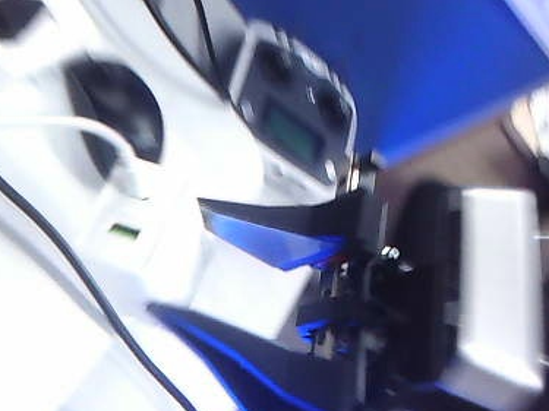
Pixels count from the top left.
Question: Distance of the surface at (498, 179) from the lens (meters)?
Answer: approx. 1.637 meters

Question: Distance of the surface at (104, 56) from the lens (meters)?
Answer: approx. 0.511 meters

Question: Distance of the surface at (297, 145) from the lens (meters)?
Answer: approx. 0.663 meters

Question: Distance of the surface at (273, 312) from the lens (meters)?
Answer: approx. 0.613 meters

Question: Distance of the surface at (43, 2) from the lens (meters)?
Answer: approx. 0.435 meters

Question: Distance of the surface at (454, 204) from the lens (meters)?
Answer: approx. 0.243 meters

